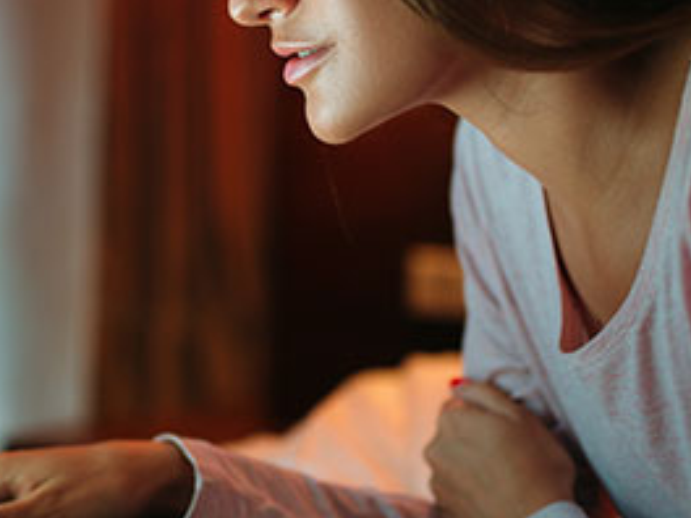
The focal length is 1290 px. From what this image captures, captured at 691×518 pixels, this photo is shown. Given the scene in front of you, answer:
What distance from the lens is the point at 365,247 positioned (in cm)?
291

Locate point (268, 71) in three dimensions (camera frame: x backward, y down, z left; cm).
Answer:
(-304, -44, 18)

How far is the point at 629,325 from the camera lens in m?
0.87

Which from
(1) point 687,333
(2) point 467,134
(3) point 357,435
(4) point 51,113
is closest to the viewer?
(1) point 687,333

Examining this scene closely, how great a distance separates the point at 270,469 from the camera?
1028 mm

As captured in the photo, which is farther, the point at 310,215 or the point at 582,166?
the point at 310,215

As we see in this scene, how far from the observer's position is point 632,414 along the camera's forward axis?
0.92 meters

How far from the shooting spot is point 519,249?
3.48 ft

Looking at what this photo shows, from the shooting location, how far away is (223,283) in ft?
9.93

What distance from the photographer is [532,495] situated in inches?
37.5

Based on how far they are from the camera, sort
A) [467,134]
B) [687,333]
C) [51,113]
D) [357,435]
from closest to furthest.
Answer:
[687,333] < [467,134] < [357,435] < [51,113]

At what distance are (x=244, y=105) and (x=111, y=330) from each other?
614mm

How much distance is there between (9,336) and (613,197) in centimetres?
213

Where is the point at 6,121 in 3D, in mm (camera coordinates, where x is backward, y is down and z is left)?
(-2756, -301, 744)

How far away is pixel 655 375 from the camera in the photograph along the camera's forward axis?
887 mm

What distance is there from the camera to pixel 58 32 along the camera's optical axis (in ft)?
9.21

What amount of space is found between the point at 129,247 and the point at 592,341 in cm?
208

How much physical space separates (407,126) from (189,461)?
1.92 meters

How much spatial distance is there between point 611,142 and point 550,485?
248 millimetres

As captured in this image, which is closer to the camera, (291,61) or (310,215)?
(291,61)

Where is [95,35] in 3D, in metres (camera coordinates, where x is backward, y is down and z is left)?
(-2.86, -0.51, 0.57)

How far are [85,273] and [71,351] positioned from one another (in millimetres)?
185
